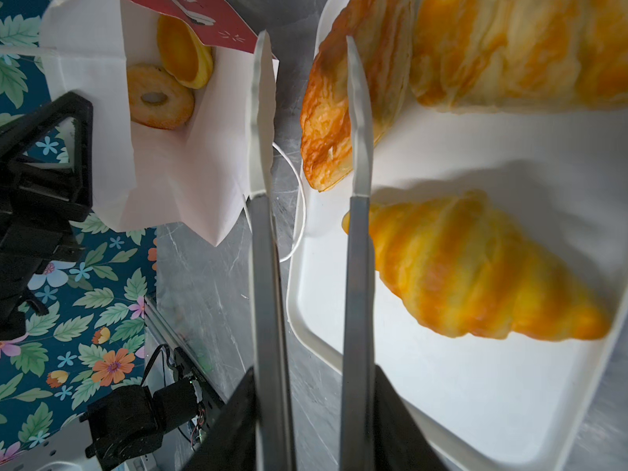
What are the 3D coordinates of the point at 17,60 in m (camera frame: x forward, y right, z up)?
(0.444, -0.509, 0.280)

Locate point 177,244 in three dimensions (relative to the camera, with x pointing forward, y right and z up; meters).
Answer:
(0.515, -0.265, -0.016)

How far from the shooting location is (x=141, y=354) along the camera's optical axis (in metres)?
0.712

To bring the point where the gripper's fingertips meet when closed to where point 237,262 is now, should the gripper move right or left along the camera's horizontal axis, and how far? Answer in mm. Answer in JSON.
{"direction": "left", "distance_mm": 106}

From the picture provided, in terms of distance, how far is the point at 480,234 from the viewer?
0.131 m

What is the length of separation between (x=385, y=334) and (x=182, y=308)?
446 millimetres

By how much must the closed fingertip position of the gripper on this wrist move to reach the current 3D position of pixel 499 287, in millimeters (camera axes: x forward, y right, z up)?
(34, 91, 25)

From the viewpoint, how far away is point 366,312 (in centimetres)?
8.2

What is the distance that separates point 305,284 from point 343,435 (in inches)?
8.12

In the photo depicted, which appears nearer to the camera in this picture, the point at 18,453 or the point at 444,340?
the point at 444,340

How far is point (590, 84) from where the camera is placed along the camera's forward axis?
4.22 inches

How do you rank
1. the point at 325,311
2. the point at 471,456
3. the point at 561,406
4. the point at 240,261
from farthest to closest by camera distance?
the point at 240,261
the point at 325,311
the point at 471,456
the point at 561,406

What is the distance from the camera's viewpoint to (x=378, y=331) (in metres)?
0.224

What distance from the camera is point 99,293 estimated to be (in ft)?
2.022

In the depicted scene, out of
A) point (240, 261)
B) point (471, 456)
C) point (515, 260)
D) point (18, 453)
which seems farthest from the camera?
point (18, 453)

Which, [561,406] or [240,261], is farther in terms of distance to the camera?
[240,261]

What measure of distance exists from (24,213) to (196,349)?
0.376 meters

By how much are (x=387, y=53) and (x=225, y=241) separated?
31.7cm

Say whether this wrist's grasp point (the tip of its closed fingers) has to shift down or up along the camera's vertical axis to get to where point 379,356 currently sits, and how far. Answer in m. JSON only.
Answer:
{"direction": "down", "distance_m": 0.047}

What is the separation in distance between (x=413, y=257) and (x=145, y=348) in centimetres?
80.0

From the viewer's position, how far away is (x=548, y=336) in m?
0.131

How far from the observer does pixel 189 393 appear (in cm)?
45.1

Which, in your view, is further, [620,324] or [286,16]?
[286,16]

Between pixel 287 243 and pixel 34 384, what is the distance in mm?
691

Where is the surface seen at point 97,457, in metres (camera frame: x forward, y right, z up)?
(0.335, -0.270, -0.259)

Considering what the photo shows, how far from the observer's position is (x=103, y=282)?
0.616 m

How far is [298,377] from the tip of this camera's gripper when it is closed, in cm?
23.1
